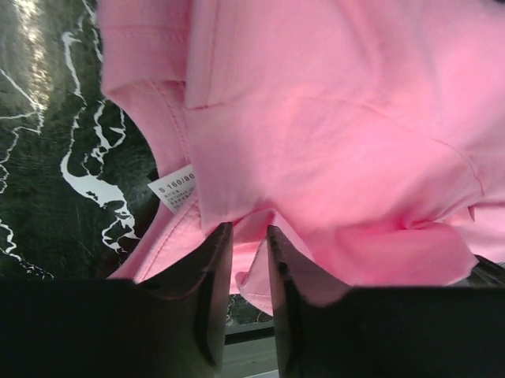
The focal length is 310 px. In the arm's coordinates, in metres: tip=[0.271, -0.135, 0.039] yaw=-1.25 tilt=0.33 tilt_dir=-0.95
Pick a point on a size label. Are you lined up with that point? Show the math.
Size label: at (172, 188)
Spot straight below the gripper: (242, 214)
Error right in the picture ≈ -0.031 m
Error up in the picture ≈ 0.015 m
Picture right, in the arm's axes = (cos(yaw), sin(yaw)) = (cos(-1.25), sin(-1.25)) = (0.315, -0.949)
Picture up, in the arm's axes = (-sin(yaw), cos(yaw)) = (0.949, 0.315)
Move = error right × picture right + error up × picture up = -0.031 × (0.315, -0.949) + 0.015 × (0.949, 0.315) = (0.004, 0.034) m
Goal = tip + move = (0.271, -0.135) + (0.004, 0.034) = (0.275, -0.101) m
Distance to move = √(0.004² + 0.034²) = 0.034 m
Lined up (within 0.02 m)? 0.034 ≥ 0.02, so no
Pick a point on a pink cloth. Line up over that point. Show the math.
Pink cloth: at (341, 122)
Spot straight below the gripper: (242, 214)
Error right in the picture ≈ 0.051 m
Error up in the picture ≈ 0.041 m
Picture right, in the arm's axes = (cos(yaw), sin(yaw)) = (cos(-1.25), sin(-1.25)) = (0.315, -0.949)
Picture up, in the arm's axes = (-sin(yaw), cos(yaw)) = (0.949, 0.315)
Move = error right × picture right + error up × picture up = 0.051 × (0.315, -0.949) + 0.041 × (0.949, 0.315) = (0.055, -0.035) m
Goal = tip + move = (0.271, -0.135) + (0.055, -0.035) = (0.326, -0.170) m
Distance to move = √(0.055² + (-0.035)²) = 0.065 m
Lined up to begin with (within 0.02 m)? 0.065 ≥ 0.02, so no
